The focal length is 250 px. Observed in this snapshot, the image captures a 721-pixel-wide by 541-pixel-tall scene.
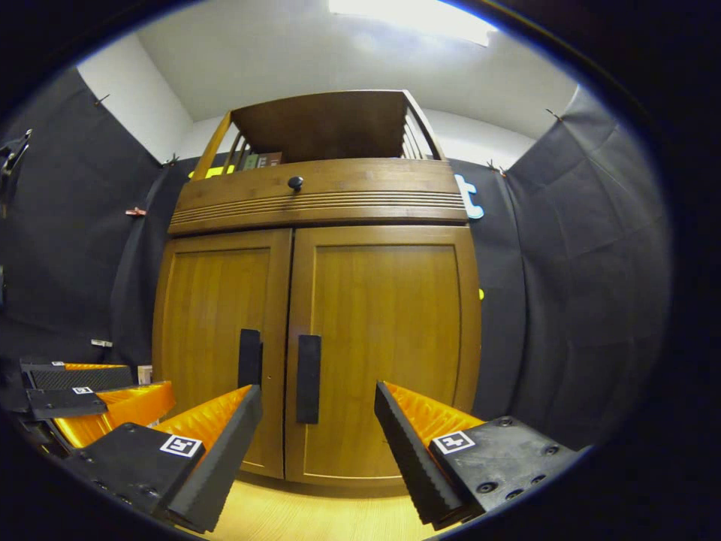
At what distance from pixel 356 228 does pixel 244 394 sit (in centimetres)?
29.6

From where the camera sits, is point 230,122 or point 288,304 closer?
point 288,304

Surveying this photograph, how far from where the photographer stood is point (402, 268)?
1.122ft

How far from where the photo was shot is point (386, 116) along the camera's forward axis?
0.651 metres

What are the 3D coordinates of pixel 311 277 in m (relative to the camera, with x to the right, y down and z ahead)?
(-0.071, 0.012, 0.343)

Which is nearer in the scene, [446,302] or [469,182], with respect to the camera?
[446,302]

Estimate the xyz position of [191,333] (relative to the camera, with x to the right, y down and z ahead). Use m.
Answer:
(-0.281, 0.124, 0.320)

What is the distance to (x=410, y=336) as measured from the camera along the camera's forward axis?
0.315 m

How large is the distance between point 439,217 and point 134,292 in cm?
116.9

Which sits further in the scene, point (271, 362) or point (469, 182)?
point (469, 182)

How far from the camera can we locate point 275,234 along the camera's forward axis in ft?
1.203

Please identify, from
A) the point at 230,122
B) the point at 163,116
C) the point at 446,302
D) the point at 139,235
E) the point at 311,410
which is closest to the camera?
the point at 311,410

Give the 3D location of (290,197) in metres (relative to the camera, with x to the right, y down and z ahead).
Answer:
(-0.115, -0.141, 0.381)

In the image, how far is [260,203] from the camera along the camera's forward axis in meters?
0.379

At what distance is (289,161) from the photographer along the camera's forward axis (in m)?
0.863

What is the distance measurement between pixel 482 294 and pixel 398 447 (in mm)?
969

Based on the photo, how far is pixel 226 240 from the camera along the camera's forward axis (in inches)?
14.42

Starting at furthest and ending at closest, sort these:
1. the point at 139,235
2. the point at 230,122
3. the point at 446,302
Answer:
1. the point at 139,235
2. the point at 230,122
3. the point at 446,302

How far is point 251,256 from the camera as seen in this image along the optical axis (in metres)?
0.358

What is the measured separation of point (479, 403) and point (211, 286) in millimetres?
1069

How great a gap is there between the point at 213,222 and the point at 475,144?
211.3 cm

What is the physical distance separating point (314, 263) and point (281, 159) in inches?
23.31

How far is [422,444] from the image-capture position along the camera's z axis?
0.239 feet
